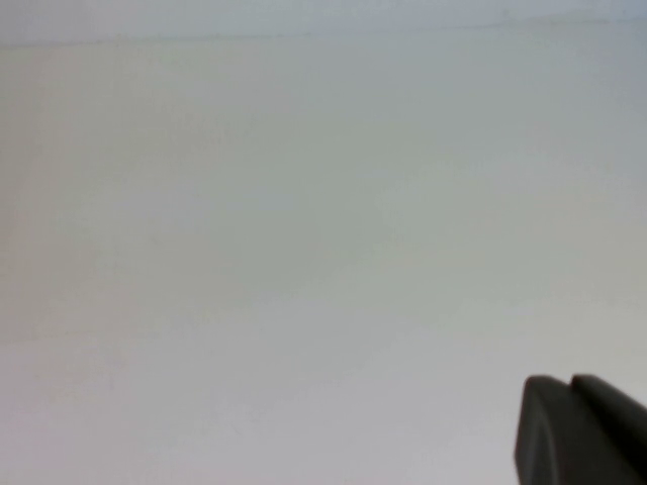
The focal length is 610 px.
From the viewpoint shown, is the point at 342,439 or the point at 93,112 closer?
the point at 342,439

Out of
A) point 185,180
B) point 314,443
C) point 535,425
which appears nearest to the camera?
point 535,425

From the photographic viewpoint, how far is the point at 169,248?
438mm

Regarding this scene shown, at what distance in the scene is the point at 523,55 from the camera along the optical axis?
0.668 m

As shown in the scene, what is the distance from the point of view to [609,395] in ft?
0.346

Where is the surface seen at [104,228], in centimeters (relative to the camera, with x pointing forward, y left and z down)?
(43.6, 15.3, -1.9)

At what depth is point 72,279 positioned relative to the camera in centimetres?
40.9

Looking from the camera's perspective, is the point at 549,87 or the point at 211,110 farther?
the point at 549,87

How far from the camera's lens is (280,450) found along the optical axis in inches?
14.73

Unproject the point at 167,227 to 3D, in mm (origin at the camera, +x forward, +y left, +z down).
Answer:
(448, 112, -20)

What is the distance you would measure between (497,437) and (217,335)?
19.7 cm

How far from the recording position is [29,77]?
0.502m

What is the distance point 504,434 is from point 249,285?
201mm

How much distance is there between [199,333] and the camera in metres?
0.406

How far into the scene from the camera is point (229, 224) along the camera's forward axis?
46.1 centimetres

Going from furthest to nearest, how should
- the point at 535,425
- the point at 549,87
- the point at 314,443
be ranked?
1. the point at 549,87
2. the point at 314,443
3. the point at 535,425

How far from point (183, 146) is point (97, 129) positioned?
6.6cm

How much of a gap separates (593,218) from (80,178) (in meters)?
0.428

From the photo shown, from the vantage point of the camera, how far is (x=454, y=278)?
18.78 inches

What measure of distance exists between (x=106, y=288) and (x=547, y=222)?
0.362 m

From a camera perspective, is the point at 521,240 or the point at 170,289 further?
the point at 521,240

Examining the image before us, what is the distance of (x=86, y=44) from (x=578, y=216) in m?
0.455

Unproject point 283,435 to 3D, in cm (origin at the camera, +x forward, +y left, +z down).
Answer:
(37.9, 2.3, 11.1)
